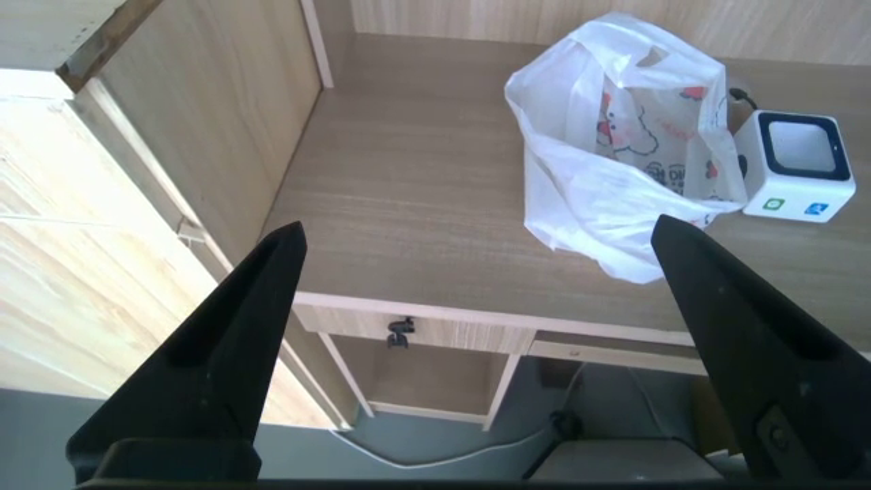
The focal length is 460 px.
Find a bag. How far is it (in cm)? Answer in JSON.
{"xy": [618, 102], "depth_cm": 59.1}
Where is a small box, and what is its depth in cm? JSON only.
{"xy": [799, 183], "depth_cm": 46.5}
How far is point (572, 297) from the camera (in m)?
0.451
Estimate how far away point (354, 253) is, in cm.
48.1
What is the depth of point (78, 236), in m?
0.385
